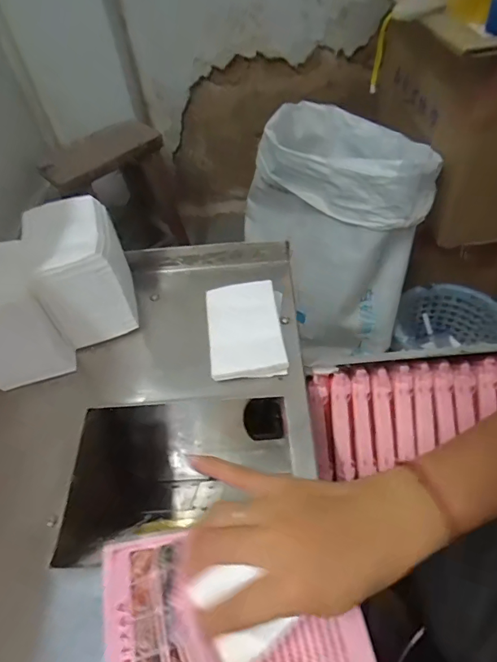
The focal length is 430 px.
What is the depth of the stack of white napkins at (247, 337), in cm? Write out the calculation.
Edges: (247, 282), (247, 378)
Real size: about 9.0 cm
Apparent size = 378 - 282 = 96 px
Distance = focal length * real size / apparent size = 430 * 9.0 / 96 = 40.3 cm
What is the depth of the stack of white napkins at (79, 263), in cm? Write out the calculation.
Edges: (54, 201), (101, 343)
Real size: about 14.0 cm
Apparent size = sqrt((101 - 54)^2 + (343 - 201)^2) = 150 px
Distance = focal length * real size / apparent size = 430 * 14.0 / 150 = 40.1 cm
